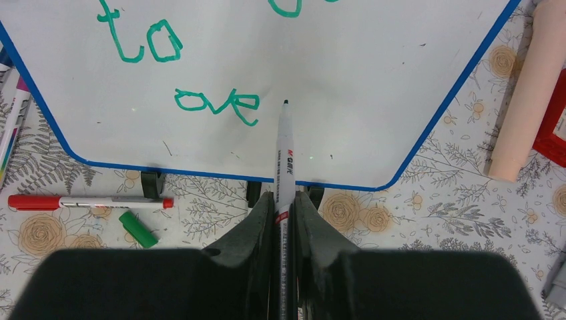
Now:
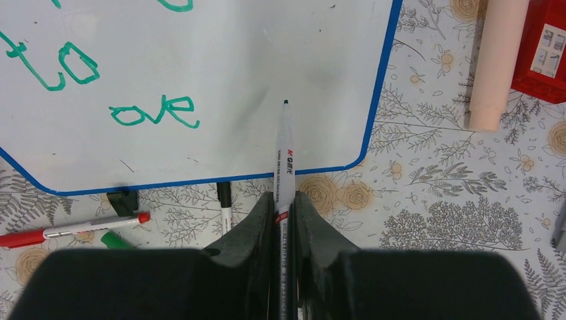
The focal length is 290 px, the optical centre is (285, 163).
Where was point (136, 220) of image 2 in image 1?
[159, 204]
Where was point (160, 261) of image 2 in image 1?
on the gripper
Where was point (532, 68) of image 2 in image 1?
[554, 132]
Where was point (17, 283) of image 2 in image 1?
[17, 248]
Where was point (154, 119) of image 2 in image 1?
[215, 109]
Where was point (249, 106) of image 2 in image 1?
[313, 115]
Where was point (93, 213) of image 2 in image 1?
[114, 189]
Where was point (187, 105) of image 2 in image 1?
[252, 103]
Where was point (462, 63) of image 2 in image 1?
[491, 114]
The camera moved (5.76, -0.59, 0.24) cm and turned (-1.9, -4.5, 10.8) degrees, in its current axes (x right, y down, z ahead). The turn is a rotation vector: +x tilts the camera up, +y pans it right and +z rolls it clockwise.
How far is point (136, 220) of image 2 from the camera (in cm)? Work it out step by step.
In image 1: (159, 204)
Lens distortion: small
Corrected for the turn = (159, 204) rotated by (1.9, 4.5, -10.8) degrees = (194, 213)
Disparity in x = 194 − 136 = 58 px
Pixels from centre = 194 − 285 = -91 px
Depth = (focal length × move right − pixels from centre × move ahead) / disparity = (290 × 5.76 − (-91) × 0.24) / 58 = (1670.4 − (-21.84)) / 58 = 1692.24 / 58 = 29.2 cm
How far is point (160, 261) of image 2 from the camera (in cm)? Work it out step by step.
In image 1: it moves with the camera, so can't triangulate
Estimated depth ≈ 3.4 cm
